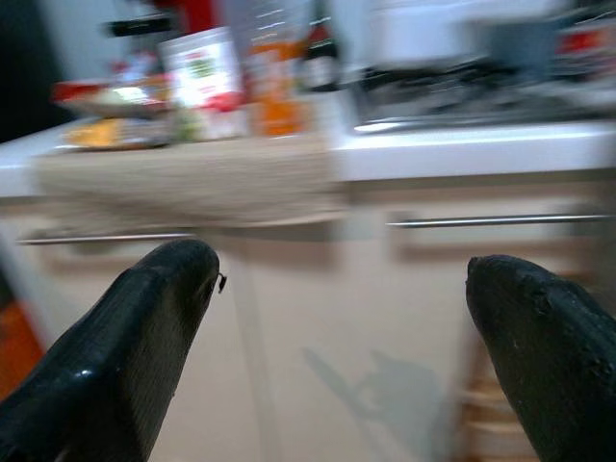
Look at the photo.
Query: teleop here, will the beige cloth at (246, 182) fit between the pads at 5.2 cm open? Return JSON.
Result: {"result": false}
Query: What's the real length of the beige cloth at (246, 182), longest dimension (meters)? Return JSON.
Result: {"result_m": 0.33}
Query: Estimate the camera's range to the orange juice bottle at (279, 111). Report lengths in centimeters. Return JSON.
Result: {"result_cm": 44}
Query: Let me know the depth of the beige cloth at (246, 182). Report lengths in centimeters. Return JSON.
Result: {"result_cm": 42}
